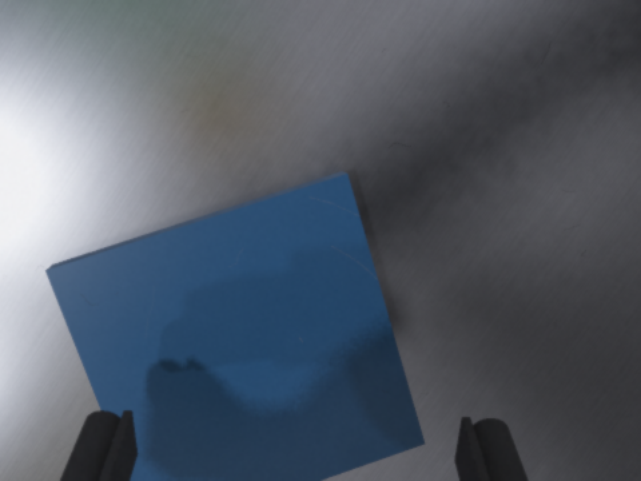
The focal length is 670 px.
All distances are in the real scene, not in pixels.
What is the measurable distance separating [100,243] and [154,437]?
0.05 m

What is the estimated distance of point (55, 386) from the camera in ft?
0.57

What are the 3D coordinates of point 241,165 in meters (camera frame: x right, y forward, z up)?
(-0.020, 0.170, 0.019)

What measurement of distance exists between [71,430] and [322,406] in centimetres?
6.7

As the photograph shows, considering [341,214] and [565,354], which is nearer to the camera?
[341,214]

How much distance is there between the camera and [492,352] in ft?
0.62

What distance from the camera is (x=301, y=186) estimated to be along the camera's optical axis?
16.9 cm

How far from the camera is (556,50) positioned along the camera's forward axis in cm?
17.7

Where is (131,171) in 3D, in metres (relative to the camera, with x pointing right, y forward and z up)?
(-0.047, 0.166, 0.017)

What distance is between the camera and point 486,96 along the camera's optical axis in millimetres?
177

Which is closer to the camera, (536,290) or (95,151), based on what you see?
(95,151)

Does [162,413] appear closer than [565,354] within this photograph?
Yes

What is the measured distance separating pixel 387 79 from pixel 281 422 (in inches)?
3.70

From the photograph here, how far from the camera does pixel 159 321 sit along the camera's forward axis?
0.546 feet

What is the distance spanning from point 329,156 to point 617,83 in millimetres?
80

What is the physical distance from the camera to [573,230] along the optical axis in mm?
188

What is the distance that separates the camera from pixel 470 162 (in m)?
0.18

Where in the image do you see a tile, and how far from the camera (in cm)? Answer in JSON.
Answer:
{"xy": [245, 341], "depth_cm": 17.1}
